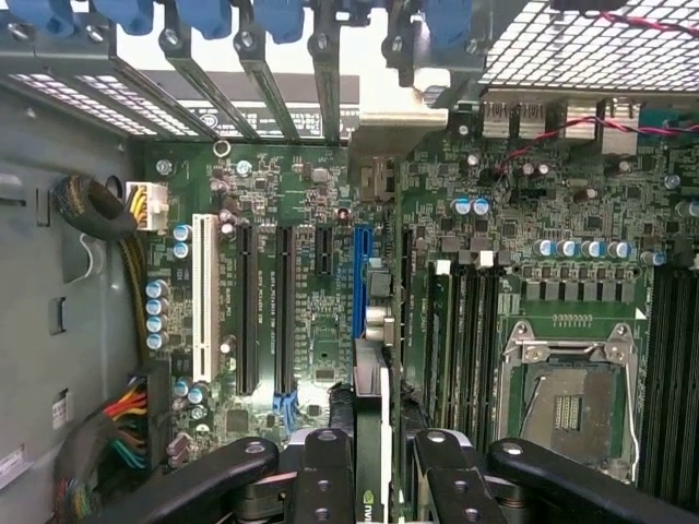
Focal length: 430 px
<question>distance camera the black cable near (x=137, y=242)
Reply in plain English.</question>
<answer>It's about 21.6 cm away.</answer>
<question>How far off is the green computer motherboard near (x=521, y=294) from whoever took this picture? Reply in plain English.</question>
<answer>The green computer motherboard near (x=521, y=294) sits about 23.1 cm away.</answer>
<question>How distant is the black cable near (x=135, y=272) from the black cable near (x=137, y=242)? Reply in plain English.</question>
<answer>~1.6 cm</answer>
